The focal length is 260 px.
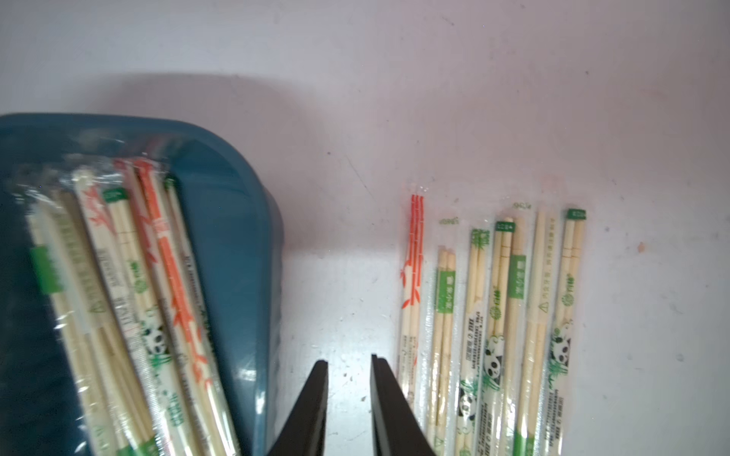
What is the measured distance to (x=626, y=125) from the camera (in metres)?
0.177

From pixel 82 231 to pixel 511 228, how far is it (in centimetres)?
26.8

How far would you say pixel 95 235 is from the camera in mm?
145

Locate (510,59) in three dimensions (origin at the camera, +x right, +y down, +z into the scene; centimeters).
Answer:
(10.7, -10.8, 17.5)

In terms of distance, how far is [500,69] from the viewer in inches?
6.89

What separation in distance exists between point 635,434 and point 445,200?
205 mm

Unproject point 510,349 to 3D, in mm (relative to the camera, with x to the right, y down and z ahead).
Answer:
(107, 77, 174)

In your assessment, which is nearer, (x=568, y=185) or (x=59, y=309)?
(x=59, y=309)

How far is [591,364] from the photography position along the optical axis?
17.9cm

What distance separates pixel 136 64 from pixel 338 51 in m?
0.135

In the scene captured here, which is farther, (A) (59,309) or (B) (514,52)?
(B) (514,52)

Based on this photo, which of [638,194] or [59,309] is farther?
[638,194]

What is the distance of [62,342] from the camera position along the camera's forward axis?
0.543 ft

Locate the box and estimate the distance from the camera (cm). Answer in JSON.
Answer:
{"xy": [221, 228], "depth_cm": 16.8}

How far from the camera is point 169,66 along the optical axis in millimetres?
170

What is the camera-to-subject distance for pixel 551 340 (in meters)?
0.177

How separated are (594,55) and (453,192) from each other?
131 millimetres

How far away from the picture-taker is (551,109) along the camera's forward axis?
0.176m
